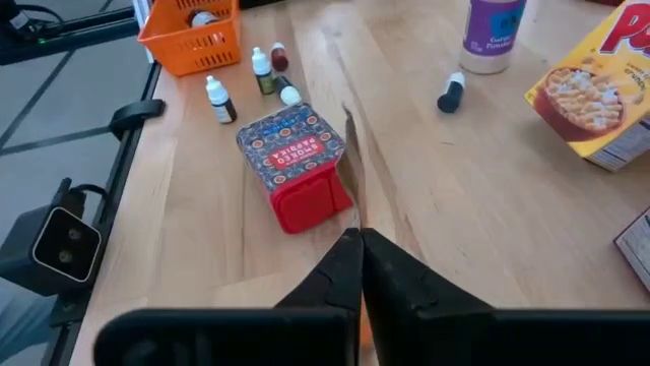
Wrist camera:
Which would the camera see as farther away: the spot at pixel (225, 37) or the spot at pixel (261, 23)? The spot at pixel (261, 23).
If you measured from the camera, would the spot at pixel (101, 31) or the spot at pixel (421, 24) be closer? The spot at pixel (421, 24).
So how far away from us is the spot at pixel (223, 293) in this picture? 21.9 cm.
